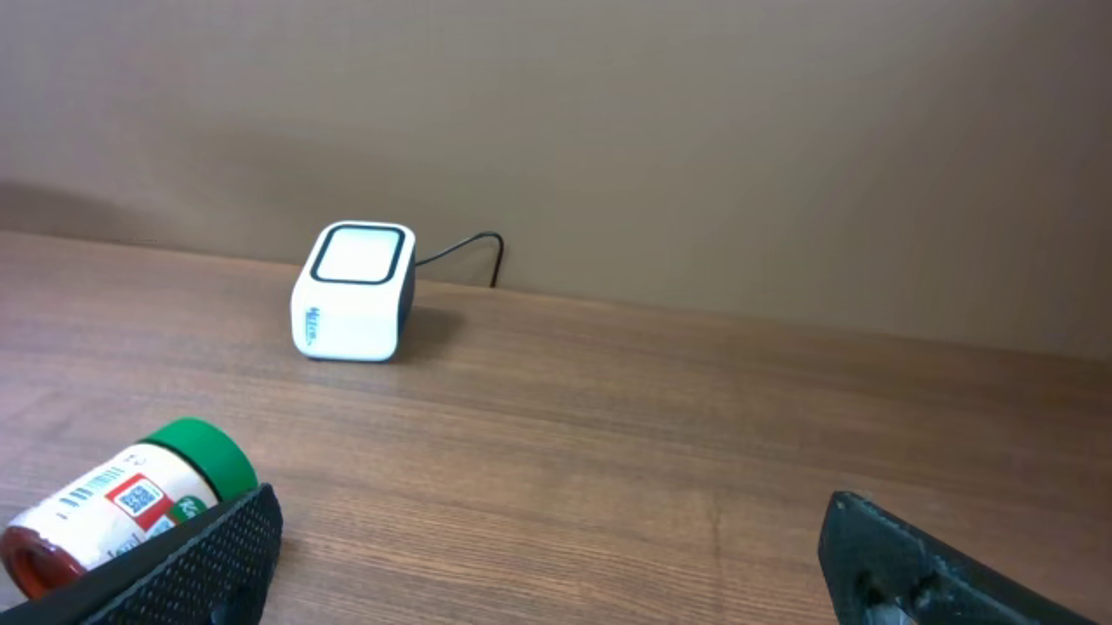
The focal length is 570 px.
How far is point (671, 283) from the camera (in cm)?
62.0
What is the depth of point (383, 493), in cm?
34.9
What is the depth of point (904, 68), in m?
0.500
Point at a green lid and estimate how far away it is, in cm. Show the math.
Position in the image: (191, 436)
Endpoints: (195, 468), (221, 433)
Apparent size = √((221 − 195)² + (468 − 433)²) = 44 px
Real size ≈ 2.1 cm
Depth = focal length × real size / apparent size = 570 × 2.1 / 44 = 27.2 cm
